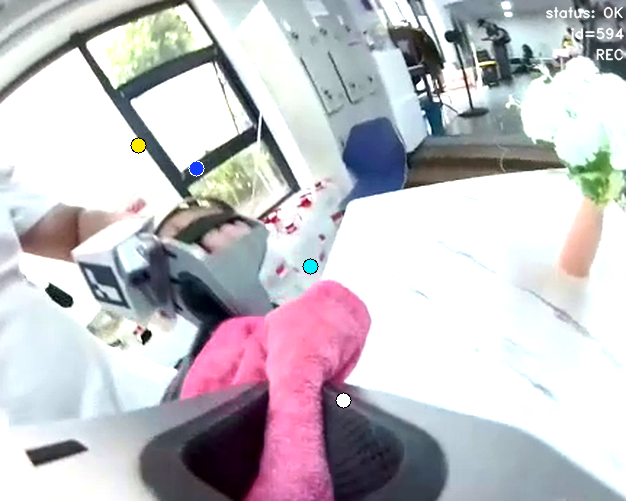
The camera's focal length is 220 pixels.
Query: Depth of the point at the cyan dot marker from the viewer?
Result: 1.47 meters
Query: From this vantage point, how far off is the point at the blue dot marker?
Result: 1.57 meters
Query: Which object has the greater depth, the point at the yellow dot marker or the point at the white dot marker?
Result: the point at the yellow dot marker
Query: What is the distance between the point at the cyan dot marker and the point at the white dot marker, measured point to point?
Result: 1.40 meters
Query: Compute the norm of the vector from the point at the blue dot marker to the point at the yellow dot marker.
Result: 0.48 meters
